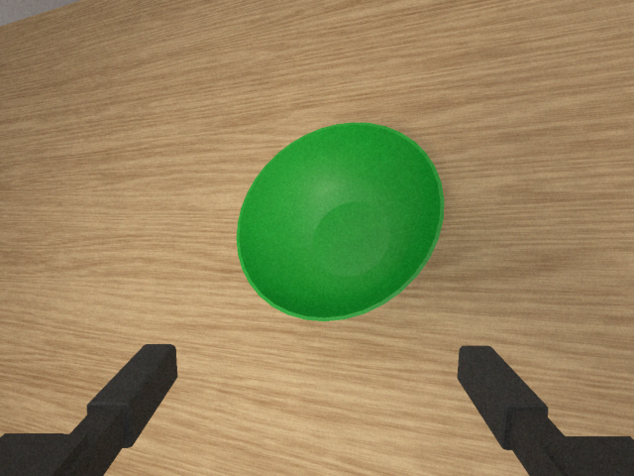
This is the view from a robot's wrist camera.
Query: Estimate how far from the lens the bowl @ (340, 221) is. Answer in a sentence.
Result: The distance from the camera to the bowl @ (340, 221) is 41.2 cm.
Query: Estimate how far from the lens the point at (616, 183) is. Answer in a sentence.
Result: The distance from the camera to the point at (616, 183) is 33.6 cm.
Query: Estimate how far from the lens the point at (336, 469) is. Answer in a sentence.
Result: The distance from the camera to the point at (336, 469) is 33.0 cm.
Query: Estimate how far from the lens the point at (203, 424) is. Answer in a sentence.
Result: The distance from the camera to the point at (203, 424) is 38.6 cm.
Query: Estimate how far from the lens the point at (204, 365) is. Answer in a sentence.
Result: The distance from the camera to the point at (204, 365) is 41.0 cm.
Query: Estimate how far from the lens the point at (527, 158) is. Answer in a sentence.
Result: The distance from the camera to the point at (527, 158) is 37.1 cm.
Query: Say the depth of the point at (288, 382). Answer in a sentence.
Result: Relative to the camera, the point at (288, 382) sits at a depth of 37.2 cm.
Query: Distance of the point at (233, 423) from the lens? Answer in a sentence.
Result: The distance from the camera to the point at (233, 423) is 37.6 cm.
